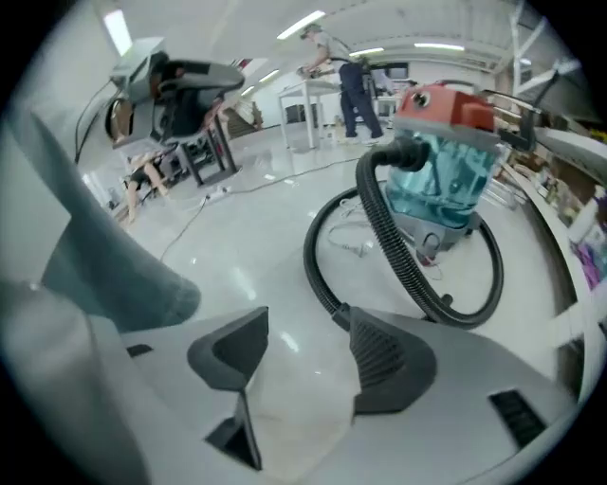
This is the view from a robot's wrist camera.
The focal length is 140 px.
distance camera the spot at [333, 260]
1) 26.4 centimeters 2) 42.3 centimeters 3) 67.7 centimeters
2)

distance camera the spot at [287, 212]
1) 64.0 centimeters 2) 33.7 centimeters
1)

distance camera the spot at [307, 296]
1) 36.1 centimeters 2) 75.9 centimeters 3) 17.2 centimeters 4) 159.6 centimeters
1)

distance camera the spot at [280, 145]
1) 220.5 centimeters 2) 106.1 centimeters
1)

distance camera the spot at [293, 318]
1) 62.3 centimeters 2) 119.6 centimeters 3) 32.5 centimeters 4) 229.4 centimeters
3)

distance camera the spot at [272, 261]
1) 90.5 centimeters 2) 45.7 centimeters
2)

